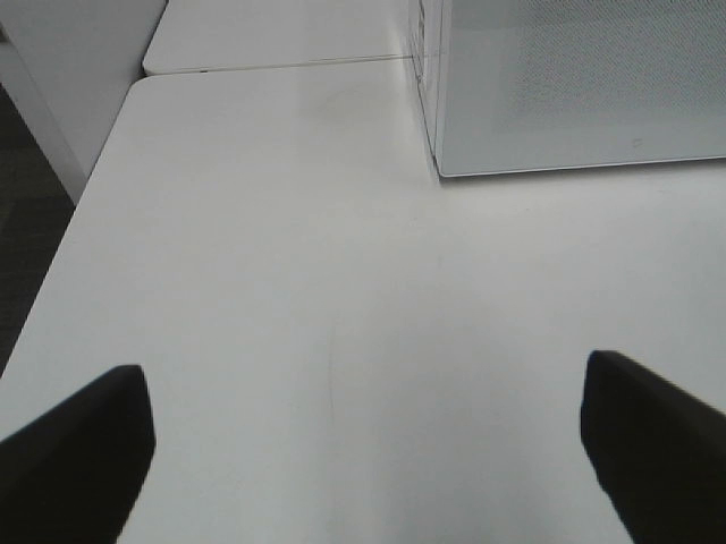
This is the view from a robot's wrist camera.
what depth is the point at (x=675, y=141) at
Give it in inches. approx. 21 in
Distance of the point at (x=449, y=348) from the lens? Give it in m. approx. 0.43 m
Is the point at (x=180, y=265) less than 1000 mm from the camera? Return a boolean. true
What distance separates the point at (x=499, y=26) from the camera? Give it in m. approx. 0.43 m
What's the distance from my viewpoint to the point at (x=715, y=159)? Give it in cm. approx. 56 cm
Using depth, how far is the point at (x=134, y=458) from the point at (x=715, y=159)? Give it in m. approx. 0.61 m
